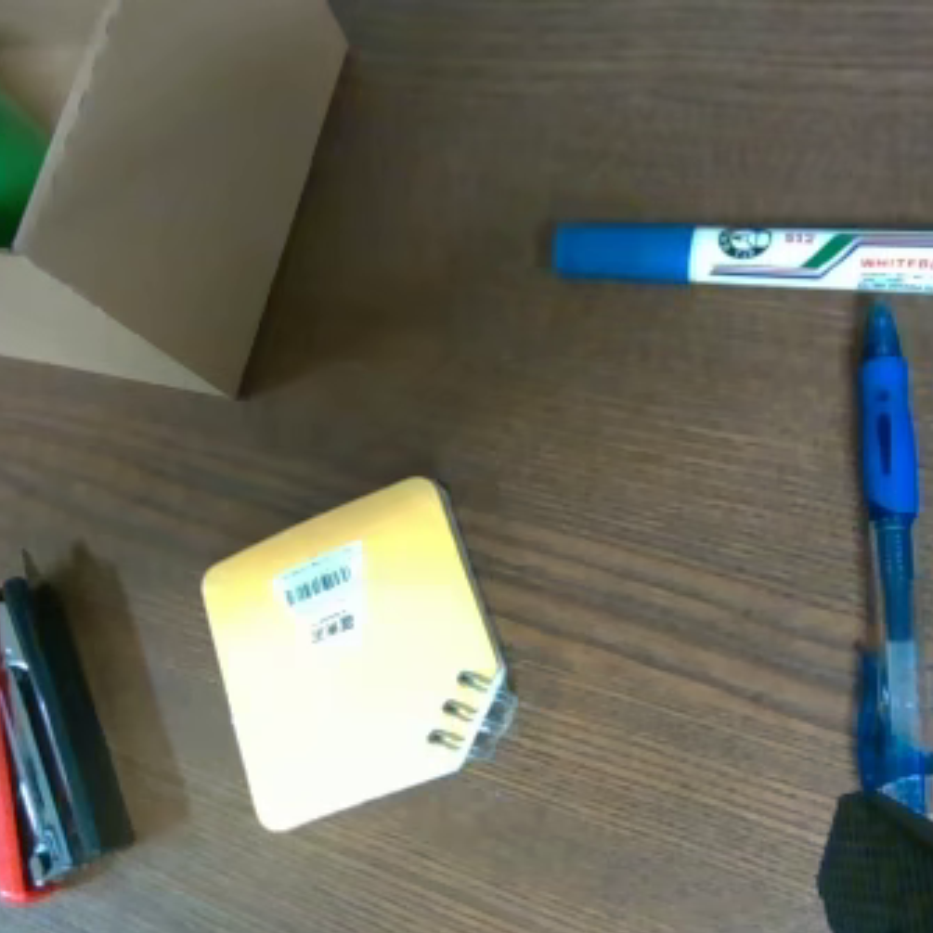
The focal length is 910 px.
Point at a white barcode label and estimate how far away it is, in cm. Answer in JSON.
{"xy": [324, 583], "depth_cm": 25.8}
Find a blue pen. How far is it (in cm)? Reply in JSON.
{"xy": [898, 764], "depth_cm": 20.8}
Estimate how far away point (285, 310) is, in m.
0.301
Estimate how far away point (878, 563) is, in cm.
22.3
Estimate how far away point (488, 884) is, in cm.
24.0
